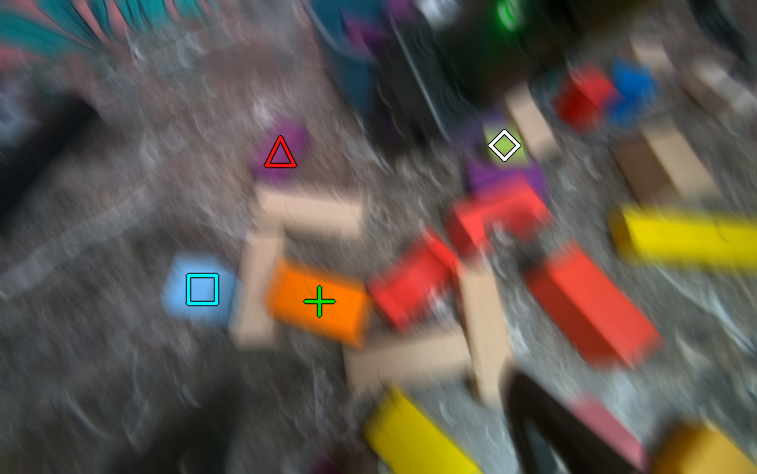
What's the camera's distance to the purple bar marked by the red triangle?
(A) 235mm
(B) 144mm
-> (A)
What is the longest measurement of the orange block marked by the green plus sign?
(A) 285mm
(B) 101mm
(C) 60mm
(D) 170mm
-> (C)
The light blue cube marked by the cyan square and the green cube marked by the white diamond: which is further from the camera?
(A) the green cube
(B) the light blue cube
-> (A)
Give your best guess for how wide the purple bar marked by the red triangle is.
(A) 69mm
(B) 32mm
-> (B)
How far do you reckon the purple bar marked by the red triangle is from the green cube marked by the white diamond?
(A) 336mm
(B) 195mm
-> (B)
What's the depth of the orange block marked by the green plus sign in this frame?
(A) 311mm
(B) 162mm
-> (B)
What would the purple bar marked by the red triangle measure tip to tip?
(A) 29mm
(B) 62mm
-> (B)
